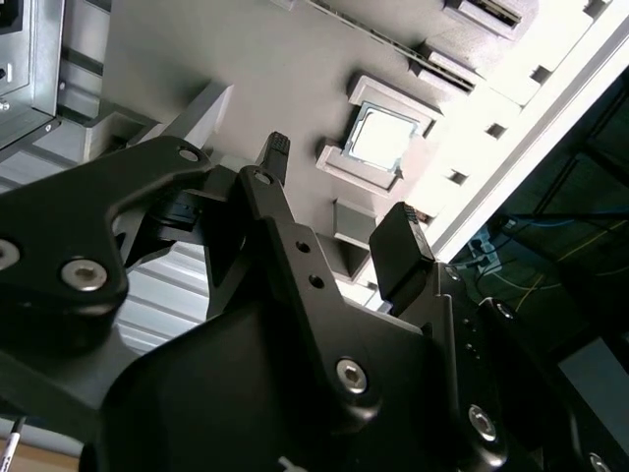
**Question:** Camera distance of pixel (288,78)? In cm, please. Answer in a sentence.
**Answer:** The camera is separated from pixel (288,78) by 23.7 cm.

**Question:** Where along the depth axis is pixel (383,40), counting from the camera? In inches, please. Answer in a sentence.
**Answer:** In this image, the depth of pixel (383,40) is roughly 8.6 in.

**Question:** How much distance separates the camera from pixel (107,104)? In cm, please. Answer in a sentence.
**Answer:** Seen from the camera, pixel (107,104) lies at a depth of 25.2 cm.

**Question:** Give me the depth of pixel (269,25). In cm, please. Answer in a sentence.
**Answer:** The distance between the lens and pixel (269,25) is 22.0 cm.

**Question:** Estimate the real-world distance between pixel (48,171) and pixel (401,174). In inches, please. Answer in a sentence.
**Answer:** The segment joining pixel (48,171) and pixel (401,174) has a length of 10.2 in.

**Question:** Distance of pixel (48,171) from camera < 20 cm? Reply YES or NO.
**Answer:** NO

